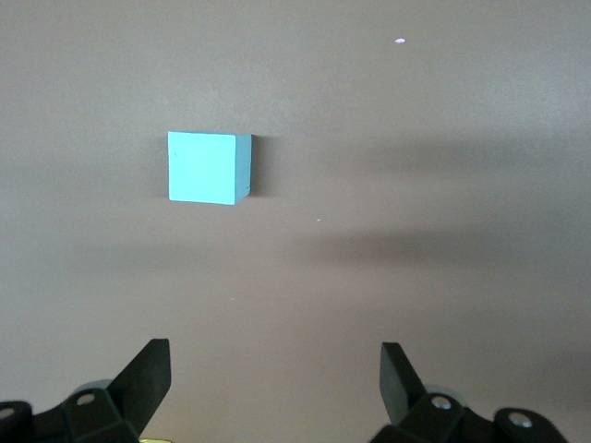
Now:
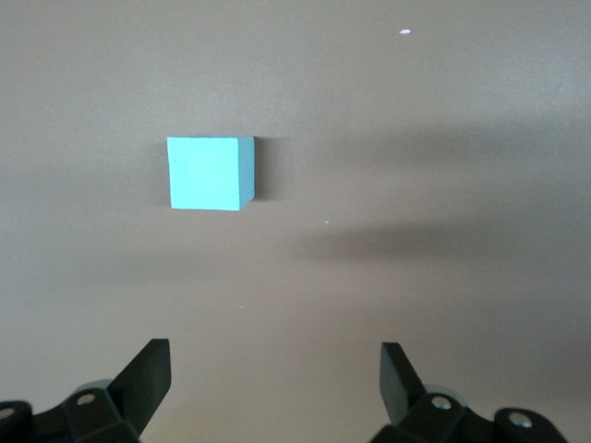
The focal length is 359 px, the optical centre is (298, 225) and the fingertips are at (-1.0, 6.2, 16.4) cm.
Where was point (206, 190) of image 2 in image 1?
[204, 184]
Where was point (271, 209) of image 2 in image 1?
[265, 206]
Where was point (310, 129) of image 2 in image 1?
[306, 130]
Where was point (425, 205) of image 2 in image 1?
[416, 209]
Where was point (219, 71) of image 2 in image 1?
[220, 70]
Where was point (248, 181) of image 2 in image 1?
[244, 177]
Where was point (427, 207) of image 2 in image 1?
[418, 211]
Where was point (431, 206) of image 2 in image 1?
[423, 210]
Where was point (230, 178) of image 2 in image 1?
[226, 173]
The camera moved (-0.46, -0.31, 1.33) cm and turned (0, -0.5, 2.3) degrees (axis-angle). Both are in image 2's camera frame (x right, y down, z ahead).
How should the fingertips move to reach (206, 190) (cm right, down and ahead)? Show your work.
Match in image 1: (204, 184)
Lens distortion: small
With the camera's turn undone = (204, 184) rotated by (0, 0.5, -2.3) degrees = (206, 188)
Shift in y = 188 - 190 = -2 px, too small to triangulate
Depth: about 29.2 cm
Right of the camera = (x - centre x) * depth / focal length = (206 - 298) * 29.2 / 359 = -7.5 cm
Down from the camera = (y - centre y) * depth / focal length = (190 - 225) * 29.2 / 359 = -2.8 cm
From the fingertips = (right, down, depth) - fingertips = (-7.5, -2.8, 29.2) - (-1.0, 6.2, 16.4) = (-6.5, -9.0, 12.8) cm
Would closing now pinch that exact spot? no
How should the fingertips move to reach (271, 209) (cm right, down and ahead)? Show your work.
Match in image 1: (265, 206)
Lens distortion: small
With the camera's turn undone = (265, 206) rotated by (0, 0.5, -2.3) degrees = (267, 207)
Shift in x = 267 - 271 = -4 px, too small to triangulate
Depth: about 35.5 cm
Right of the camera = (x - centre x) * depth / focal length = (271 - 298) * 35.5 / 359 = -2.7 cm
Down from the camera = (y - centre y) * depth / focal length = (209 - 225) * 35.5 / 359 = -1.6 cm
From the fingertips = (right, down, depth) - fingertips = (-2.7, -1.6, 35.5) - (-1.0, 6.2, 16.4) = (-1.7, -7.8, 19.1) cm
Would closing now pinch that exact spot? no
